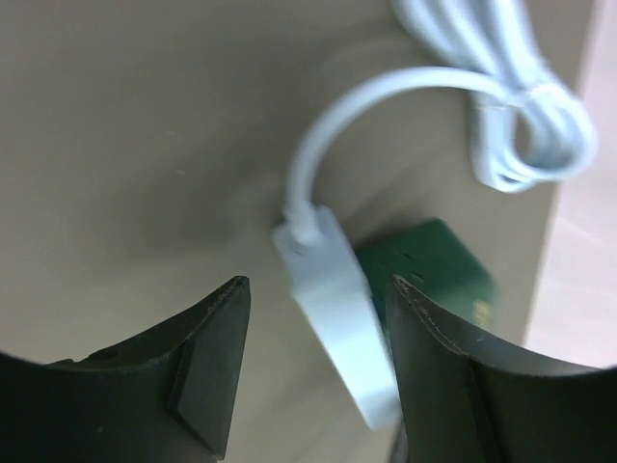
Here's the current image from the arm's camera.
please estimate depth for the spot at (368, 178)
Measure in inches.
7.9in from the camera.
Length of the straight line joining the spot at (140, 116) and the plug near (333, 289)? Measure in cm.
I'd say 9.8cm.
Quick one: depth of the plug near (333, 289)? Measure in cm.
16.1cm.
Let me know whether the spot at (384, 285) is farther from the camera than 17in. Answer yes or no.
no
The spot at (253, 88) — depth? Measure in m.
It's roughly 0.142m from the lens.
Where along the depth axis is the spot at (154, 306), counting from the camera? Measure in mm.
Around 165mm.
